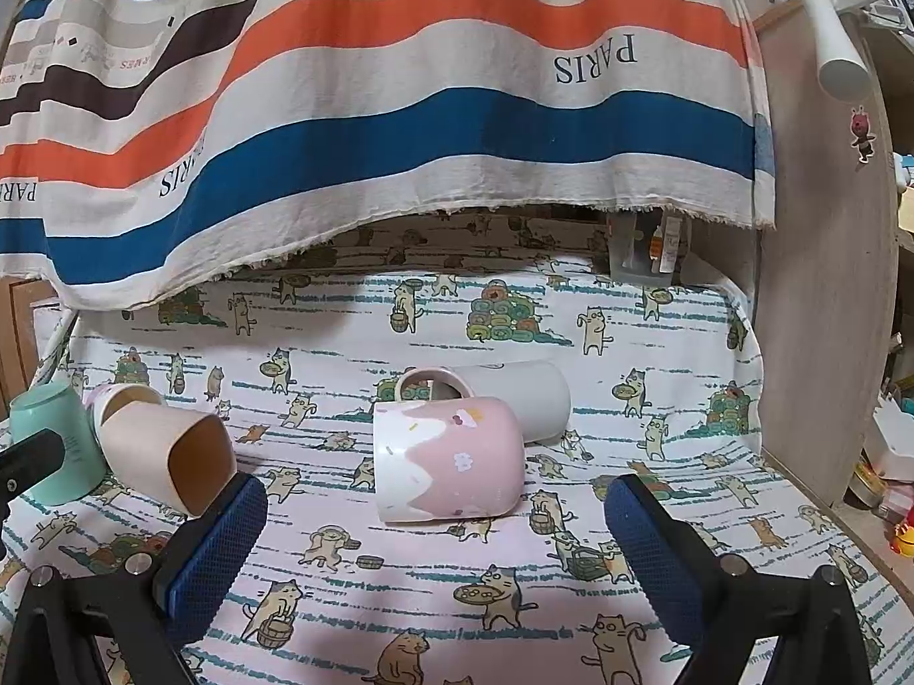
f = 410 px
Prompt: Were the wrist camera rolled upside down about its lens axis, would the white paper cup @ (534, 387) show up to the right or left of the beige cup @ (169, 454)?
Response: left

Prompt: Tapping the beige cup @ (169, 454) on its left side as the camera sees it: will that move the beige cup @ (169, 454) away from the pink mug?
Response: no

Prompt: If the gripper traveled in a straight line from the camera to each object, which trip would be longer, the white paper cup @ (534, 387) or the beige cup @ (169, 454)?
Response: the white paper cup

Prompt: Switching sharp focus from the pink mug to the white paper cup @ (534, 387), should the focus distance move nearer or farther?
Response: farther

